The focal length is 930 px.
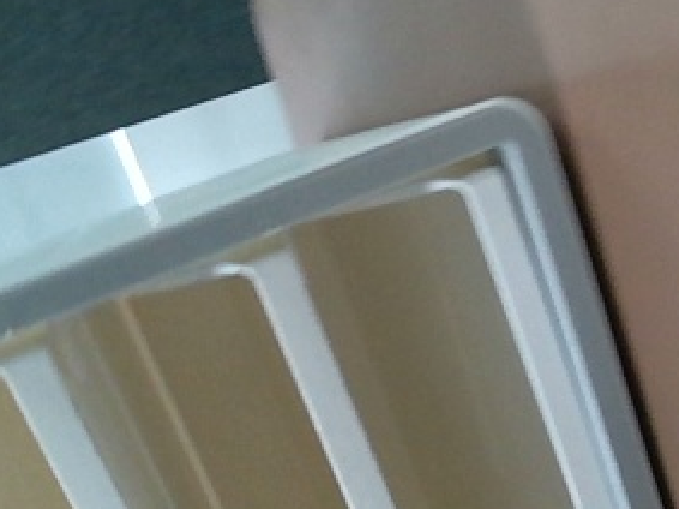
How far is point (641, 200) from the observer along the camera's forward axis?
23.8 cm

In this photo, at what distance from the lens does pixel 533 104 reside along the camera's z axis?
0.928 feet

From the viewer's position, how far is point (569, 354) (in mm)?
282

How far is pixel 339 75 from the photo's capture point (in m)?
0.50

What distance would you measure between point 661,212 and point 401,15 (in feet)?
0.56

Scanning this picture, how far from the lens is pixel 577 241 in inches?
10.92

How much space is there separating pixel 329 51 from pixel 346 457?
0.29 meters

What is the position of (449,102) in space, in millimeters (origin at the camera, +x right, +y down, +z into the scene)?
(42, -57, 353)

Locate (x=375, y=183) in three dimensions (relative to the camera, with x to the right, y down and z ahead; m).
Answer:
(0.011, -0.019, 0.260)

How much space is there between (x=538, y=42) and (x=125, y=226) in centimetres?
14.8

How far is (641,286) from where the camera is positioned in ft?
0.84

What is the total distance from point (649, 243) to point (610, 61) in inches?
1.96

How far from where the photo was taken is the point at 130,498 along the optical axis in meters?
0.27

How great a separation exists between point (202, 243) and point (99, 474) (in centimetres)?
6.7

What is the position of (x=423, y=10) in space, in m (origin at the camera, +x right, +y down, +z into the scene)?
(0.031, -0.089, 0.344)

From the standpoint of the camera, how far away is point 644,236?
243mm

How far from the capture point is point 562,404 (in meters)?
0.28
